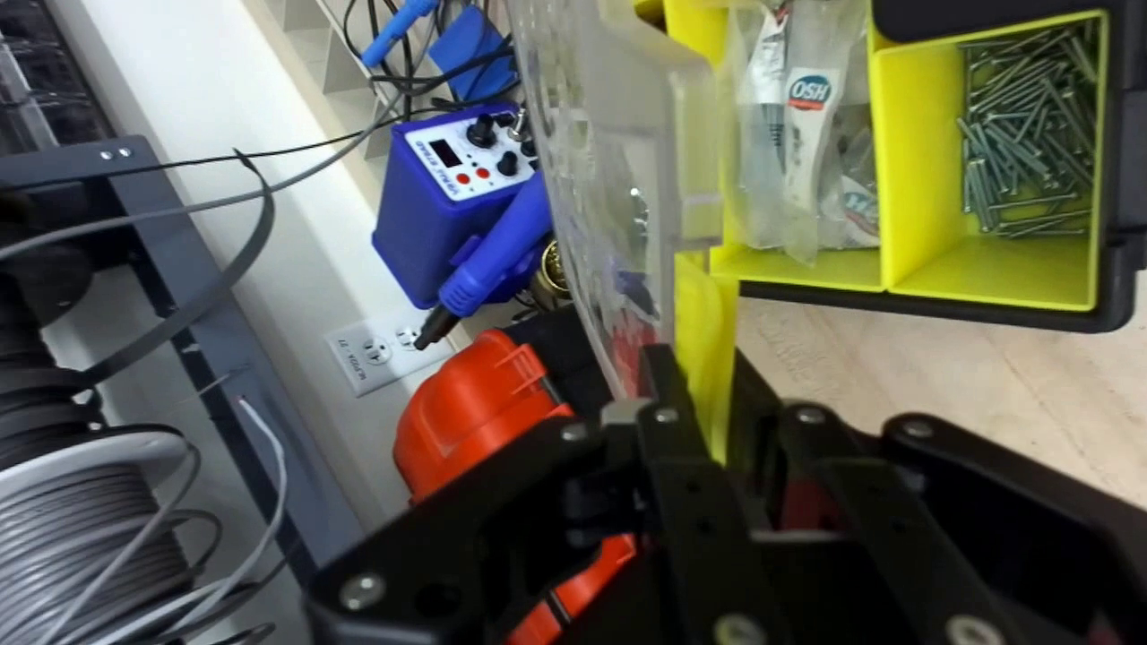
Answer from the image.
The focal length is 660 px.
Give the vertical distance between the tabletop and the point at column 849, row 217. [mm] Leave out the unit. 104
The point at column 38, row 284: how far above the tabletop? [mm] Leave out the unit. 406
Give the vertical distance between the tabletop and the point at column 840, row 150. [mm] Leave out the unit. 100
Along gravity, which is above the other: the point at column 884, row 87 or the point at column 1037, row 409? point at column 884, row 87
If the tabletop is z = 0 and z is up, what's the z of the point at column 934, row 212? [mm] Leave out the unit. 54
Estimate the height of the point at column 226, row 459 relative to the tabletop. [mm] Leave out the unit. 343
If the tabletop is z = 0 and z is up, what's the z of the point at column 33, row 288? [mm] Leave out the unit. 409
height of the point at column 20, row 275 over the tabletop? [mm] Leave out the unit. 412
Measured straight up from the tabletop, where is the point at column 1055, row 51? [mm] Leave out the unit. 0
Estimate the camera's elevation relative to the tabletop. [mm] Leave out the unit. 392
